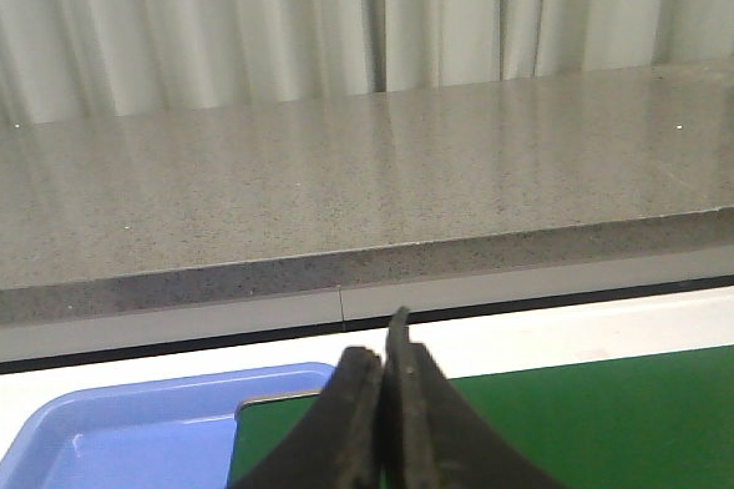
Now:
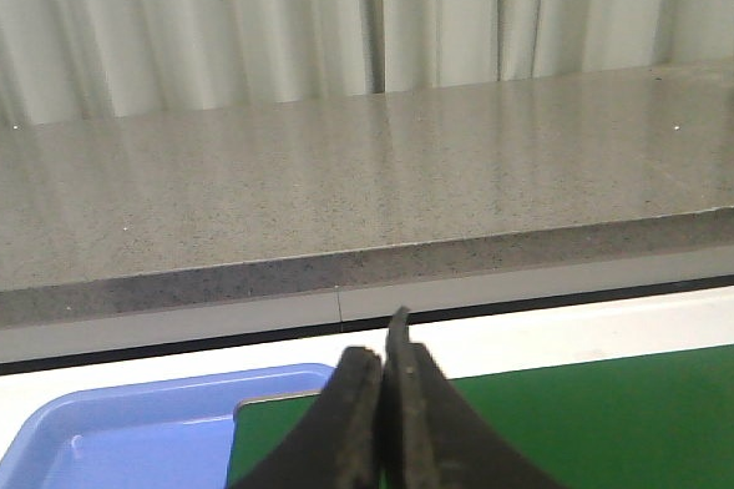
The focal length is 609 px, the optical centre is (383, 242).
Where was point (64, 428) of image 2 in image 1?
[65, 427]
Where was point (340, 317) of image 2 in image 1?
[342, 316]
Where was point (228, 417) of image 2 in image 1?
[229, 416]
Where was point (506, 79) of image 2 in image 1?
[508, 78]
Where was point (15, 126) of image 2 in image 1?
[17, 125]
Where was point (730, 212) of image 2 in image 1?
[733, 212]
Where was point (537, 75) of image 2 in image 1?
[539, 74]
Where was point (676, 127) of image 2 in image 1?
[678, 127]
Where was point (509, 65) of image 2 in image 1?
[511, 64]
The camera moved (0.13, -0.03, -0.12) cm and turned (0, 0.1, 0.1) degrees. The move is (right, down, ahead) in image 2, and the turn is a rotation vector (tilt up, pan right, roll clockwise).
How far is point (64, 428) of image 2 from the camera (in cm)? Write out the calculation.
In image 1: (65, 427)
Lens distortion: small
Corrected for the turn = (65, 427) rotated by (0, -0.1, -0.1) degrees = (64, 428)
Shift in x = 64 − 64 = 0 px, too small to triangulate
Depth by eye ≈ 51.3 cm
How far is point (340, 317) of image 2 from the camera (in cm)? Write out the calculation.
In image 1: (342, 316)
Lens distortion: small
Corrected for the turn = (342, 316) rotated by (0, -0.1, -0.1) degrees = (341, 316)
Shift in x = 341 − 340 = 1 px, too small to triangulate
Depth by eye ≈ 63.4 cm
